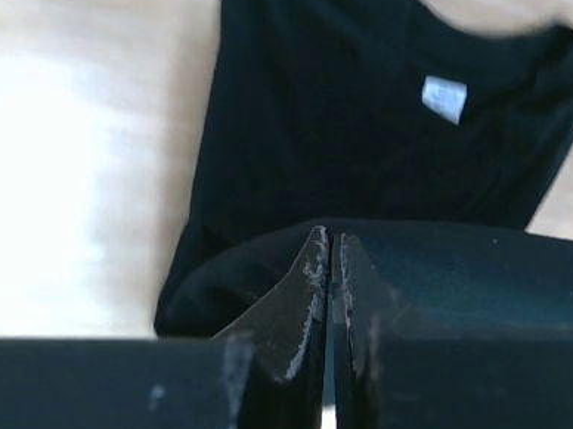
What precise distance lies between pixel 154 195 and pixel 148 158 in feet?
0.07

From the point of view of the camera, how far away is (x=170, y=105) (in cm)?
27.0

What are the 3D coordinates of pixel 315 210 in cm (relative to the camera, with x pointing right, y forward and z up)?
(1.7, 32.5, 0.3)

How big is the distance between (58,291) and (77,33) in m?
0.12

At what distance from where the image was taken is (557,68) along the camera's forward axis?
0.34 meters

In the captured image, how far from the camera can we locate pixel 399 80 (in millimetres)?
308

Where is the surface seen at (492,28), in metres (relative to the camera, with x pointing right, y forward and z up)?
(0.119, 0.317, 0.107)

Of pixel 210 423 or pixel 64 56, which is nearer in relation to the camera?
pixel 210 423

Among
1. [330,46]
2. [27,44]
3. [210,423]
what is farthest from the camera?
[330,46]

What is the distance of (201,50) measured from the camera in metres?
0.26

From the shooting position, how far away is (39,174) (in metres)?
0.26

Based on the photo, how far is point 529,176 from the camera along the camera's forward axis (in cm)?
37.5

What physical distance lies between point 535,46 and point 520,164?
0.258 feet

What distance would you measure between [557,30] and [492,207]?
0.12 m

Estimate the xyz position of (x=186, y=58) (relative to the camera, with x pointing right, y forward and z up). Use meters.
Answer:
(-0.044, 0.262, 0.071)

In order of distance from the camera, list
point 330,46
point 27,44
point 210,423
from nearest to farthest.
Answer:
point 210,423 → point 27,44 → point 330,46

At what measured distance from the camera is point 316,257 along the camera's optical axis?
123mm

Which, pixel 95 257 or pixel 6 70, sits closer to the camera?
pixel 6 70

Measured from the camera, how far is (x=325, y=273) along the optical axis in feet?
0.38

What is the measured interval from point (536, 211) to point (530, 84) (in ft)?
0.35

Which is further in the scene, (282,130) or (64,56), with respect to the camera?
(282,130)

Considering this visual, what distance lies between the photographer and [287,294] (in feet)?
0.34
